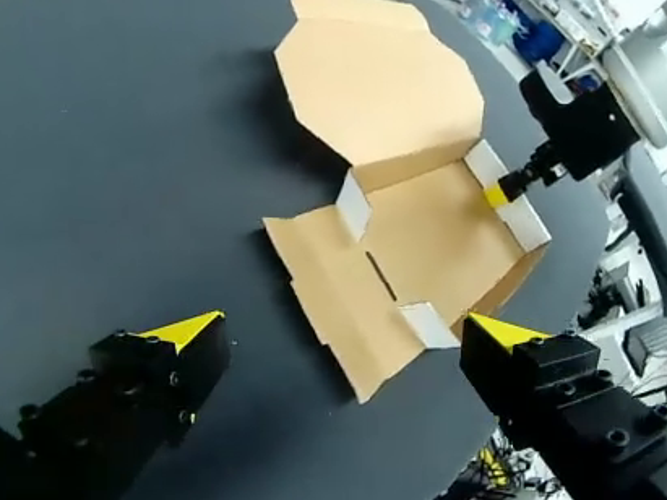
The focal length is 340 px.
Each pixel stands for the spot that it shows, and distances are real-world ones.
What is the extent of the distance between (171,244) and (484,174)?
1.066ft

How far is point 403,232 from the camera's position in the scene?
0.287 metres

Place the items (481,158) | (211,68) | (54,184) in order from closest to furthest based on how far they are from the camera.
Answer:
(54,184), (211,68), (481,158)

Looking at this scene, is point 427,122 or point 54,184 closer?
point 54,184

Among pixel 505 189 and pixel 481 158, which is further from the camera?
pixel 481 158

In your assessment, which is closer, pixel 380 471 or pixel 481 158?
pixel 380 471

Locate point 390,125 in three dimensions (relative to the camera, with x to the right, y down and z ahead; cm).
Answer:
(4.6, -10.0, 26.1)

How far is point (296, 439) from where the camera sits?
0.629ft

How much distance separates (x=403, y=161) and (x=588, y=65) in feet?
14.155

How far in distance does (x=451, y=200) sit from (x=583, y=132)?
15.1 cm

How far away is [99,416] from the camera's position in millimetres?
54

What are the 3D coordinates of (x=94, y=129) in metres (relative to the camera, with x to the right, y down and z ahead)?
(-0.189, -0.086, 0.209)

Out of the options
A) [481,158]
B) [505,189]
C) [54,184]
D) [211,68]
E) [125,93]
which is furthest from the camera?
[481,158]

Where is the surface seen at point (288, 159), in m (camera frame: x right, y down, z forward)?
(-0.038, -0.074, 0.274)

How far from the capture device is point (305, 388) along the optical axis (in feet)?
0.683

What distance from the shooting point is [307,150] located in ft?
0.939

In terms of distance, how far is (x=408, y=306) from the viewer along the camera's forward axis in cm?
25.0

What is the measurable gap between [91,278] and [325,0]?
0.923ft

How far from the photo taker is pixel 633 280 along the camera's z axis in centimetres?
150.6

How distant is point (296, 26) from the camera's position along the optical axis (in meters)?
0.219

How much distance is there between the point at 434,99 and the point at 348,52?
0.101 m

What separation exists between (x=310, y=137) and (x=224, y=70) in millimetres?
111

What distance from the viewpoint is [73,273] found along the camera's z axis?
17.1 centimetres
